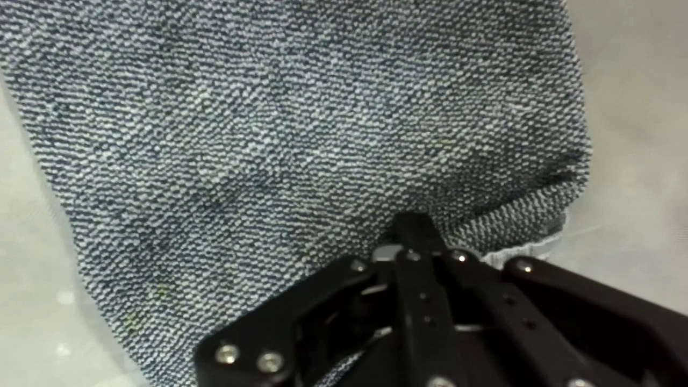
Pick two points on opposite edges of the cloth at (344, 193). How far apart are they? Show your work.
Actual size: about 23.4 cm
Endpoints: (55, 193), (579, 193)
Size in pixels = 579 - 55 = 524 px
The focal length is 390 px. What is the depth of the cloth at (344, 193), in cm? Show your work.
Distance from the camera = focal length * actual size / size in pixels = 390 * 23.4 / 524 = 17.4 cm
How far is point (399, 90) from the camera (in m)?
0.177
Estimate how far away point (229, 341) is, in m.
0.089
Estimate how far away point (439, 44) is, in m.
0.175
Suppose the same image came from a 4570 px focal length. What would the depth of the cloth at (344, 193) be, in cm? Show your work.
Distance from the camera = focal length * actual size / size in pixels = 4570 * 23.4 / 524 = 204.1 cm
